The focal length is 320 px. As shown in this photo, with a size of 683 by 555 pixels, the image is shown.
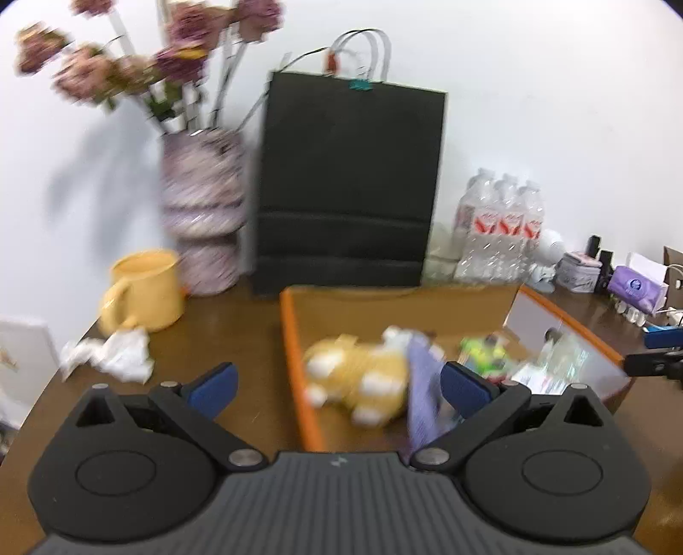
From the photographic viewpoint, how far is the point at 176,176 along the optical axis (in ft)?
1.201

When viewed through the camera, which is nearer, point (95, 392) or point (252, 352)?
point (95, 392)

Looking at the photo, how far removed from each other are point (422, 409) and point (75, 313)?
72.9cm

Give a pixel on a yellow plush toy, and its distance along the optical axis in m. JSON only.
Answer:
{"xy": [359, 380], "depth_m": 0.244}

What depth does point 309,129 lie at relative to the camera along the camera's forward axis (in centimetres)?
38.7

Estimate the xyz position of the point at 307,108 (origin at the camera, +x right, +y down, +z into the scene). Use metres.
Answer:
(-0.043, -0.238, 0.377)

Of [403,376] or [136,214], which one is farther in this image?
[136,214]

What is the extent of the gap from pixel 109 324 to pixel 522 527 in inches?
15.03

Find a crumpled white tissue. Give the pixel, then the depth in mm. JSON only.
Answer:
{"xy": [111, 354], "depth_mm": 272}

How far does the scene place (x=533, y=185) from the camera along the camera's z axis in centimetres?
54.4

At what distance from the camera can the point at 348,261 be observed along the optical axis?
463mm

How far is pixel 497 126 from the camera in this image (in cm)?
51.8

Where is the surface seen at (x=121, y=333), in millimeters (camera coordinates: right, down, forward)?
(-249, 53, 298)

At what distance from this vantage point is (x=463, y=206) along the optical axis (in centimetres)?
56.2

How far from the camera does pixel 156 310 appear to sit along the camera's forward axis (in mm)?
348

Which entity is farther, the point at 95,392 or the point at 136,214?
the point at 136,214

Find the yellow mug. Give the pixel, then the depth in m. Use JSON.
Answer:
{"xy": [143, 290], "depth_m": 0.328}

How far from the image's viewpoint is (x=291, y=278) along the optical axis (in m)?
0.457

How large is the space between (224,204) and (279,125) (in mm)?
130

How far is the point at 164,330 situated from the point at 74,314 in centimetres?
42.1
